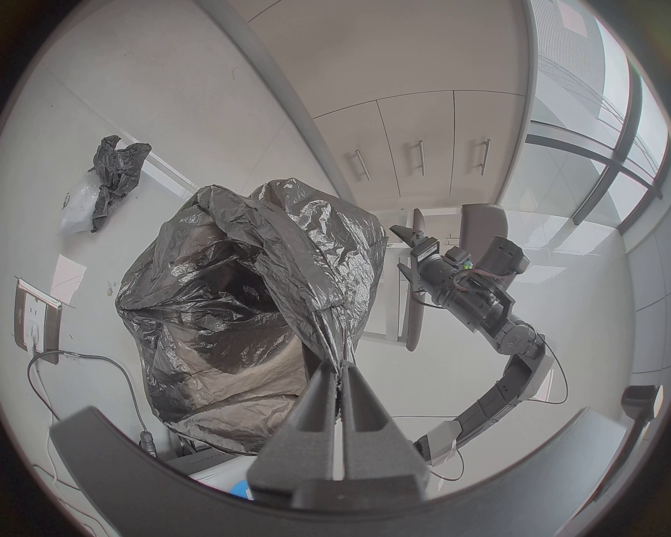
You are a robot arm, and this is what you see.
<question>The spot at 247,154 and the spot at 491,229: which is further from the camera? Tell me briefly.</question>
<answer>The spot at 491,229 lies farther out.</answer>
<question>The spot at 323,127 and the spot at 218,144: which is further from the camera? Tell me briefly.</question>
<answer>The spot at 323,127 lies farther out.</answer>
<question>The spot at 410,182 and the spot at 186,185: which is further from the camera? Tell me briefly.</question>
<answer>The spot at 410,182 lies farther out.</answer>
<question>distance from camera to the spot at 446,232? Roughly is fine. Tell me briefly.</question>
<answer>0.93 m.</answer>
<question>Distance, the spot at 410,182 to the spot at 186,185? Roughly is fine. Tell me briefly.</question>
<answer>It's about 0.76 m.</answer>
